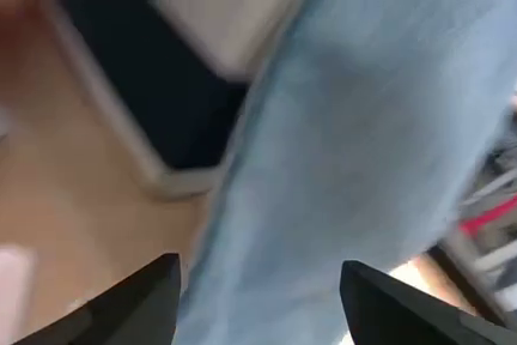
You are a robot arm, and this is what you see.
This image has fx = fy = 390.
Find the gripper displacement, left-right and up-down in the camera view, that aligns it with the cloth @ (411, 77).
Right 5 centimeters, then up 5 centimeters.
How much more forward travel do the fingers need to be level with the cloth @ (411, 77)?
4 centimeters.
